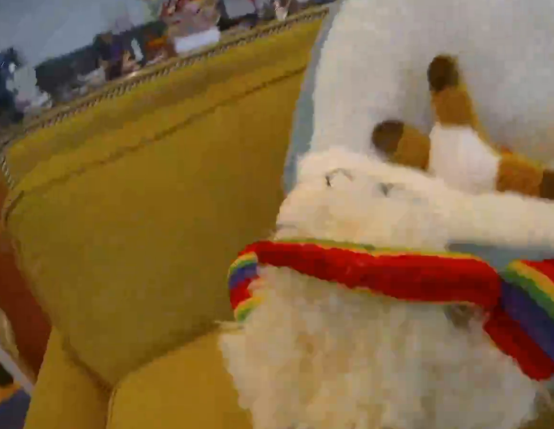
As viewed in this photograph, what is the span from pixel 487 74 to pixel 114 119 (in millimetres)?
597

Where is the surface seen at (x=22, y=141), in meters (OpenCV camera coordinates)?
(-0.422, -0.127, 0.797)

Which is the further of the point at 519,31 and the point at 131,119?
the point at 131,119

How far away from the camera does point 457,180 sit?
34.8 cm

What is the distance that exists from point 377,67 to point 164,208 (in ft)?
1.141

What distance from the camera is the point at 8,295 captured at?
59.84 inches

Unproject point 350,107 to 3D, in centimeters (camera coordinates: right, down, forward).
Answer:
(5.7, -8.8, 38.0)

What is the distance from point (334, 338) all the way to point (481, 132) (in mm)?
313

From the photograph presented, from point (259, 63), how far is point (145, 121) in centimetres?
23.4

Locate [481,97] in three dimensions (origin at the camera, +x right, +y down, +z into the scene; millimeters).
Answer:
(175, -106, 394)

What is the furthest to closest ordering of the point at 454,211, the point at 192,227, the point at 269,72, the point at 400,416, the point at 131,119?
the point at 131,119 → the point at 269,72 → the point at 192,227 → the point at 454,211 → the point at 400,416

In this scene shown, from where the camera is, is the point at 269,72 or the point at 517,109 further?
the point at 269,72

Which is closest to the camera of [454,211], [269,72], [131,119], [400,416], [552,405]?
[400,416]

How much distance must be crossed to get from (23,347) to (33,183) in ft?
3.942

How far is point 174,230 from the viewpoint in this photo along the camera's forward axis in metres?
0.619

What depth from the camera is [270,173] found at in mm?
622

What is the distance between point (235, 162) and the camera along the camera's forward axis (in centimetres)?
62.7

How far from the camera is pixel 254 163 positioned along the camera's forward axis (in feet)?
2.050

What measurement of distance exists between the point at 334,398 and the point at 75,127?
2.594 ft

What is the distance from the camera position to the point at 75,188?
0.633 meters

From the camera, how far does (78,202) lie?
0.628 m

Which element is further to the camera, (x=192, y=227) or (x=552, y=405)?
(x=192, y=227)

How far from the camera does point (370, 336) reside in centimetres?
10.0
